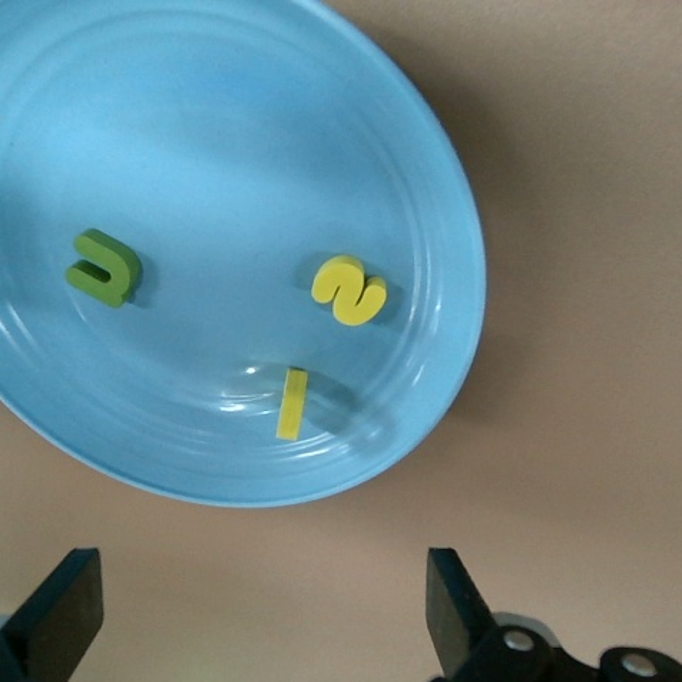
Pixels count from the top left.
* **the blue plate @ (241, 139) camera distance:** 6.9 inches
* **left/right shift for the blue plate:** Left 0.3 inches
* **the blue plate height off gripper centerline, wrist view:** Up 5.0 inches
